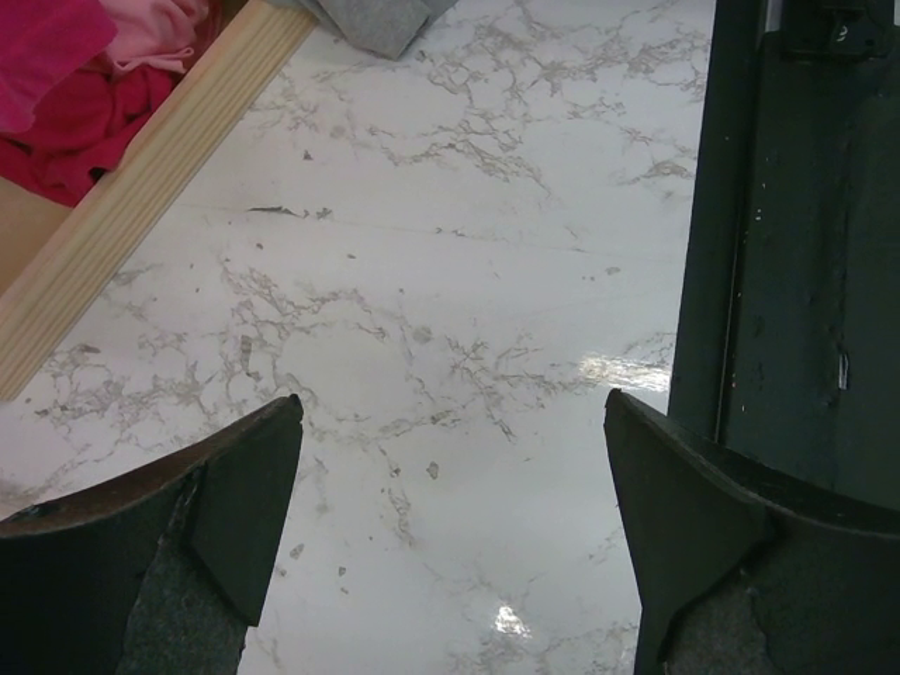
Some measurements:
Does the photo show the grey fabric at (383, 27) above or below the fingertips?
above

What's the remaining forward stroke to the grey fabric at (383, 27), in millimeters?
approximately 402 millimeters

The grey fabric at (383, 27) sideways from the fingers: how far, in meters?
left by 0.059 meters

